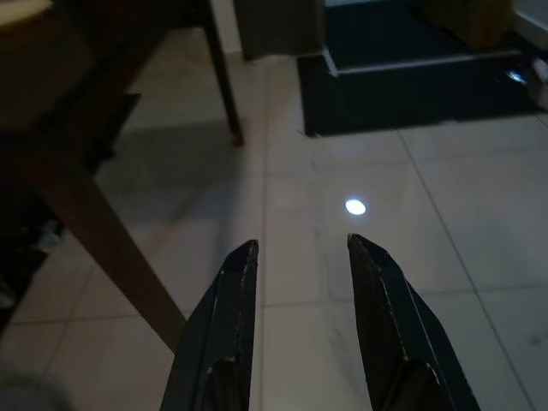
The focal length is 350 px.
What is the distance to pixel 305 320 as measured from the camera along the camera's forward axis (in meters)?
0.86

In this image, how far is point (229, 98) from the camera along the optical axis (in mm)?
1330

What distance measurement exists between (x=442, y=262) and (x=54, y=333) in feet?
3.40

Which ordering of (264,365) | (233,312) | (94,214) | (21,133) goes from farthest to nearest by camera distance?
(264,365) → (94,214) → (21,133) → (233,312)

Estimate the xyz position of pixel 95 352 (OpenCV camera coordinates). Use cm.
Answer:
(-45.4, 36.4, 87.4)

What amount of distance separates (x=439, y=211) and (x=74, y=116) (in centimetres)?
97.3

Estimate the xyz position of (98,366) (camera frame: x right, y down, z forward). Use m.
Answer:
(-0.432, 0.389, 0.849)

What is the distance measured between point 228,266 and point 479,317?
2.934 ft

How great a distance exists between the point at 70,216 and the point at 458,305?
2.720 feet

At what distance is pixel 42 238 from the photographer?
1.08m

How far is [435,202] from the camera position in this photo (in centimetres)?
107.2

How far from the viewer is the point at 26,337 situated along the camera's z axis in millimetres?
925

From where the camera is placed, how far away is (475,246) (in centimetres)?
93.9

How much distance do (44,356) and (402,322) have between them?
1.07 meters

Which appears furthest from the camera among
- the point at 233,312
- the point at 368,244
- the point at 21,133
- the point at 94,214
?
the point at 94,214

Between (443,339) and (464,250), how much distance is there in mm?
982

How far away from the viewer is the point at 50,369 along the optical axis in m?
0.86

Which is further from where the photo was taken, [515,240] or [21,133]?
[515,240]

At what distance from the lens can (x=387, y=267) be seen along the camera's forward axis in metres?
0.09

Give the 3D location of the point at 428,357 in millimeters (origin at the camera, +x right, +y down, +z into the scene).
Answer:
(29, 29, 67)

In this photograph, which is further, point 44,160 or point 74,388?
point 74,388

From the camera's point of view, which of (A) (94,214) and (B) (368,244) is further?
(A) (94,214)

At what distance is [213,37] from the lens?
1.17 m
